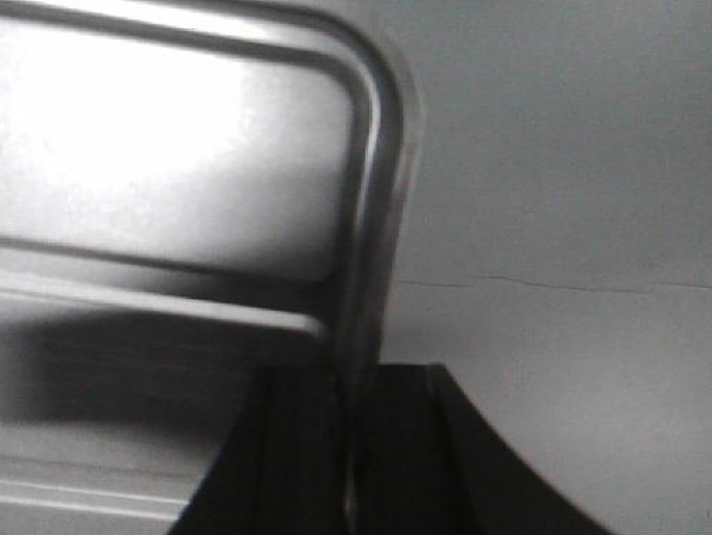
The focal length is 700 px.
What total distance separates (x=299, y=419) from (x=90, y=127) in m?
0.06

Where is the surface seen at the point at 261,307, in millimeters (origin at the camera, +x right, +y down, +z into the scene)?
(-17, 7, 126)

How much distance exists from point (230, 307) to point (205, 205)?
19 mm

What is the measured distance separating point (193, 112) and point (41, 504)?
0.287 ft

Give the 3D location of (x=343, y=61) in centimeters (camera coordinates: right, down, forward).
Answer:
(-0.2, -3.4, 11.2)

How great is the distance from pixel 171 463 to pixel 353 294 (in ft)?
0.17

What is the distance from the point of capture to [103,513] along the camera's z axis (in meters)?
0.14

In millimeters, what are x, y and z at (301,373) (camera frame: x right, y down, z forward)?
(-9, 17, 111)

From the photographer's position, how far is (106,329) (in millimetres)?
127

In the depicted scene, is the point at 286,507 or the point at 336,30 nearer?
the point at 286,507

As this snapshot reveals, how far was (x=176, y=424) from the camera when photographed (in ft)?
0.45

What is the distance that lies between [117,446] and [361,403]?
0.06m

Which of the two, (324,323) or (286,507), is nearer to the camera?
(286,507)

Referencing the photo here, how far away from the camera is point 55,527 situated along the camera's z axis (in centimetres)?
14.7

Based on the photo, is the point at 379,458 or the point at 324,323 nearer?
the point at 379,458

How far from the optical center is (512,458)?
88 mm

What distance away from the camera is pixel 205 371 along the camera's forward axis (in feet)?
0.43

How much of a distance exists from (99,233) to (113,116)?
0.02 meters

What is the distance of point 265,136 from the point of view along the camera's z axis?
11.8cm

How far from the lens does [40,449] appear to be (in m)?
0.14

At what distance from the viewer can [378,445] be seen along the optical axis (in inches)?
3.69
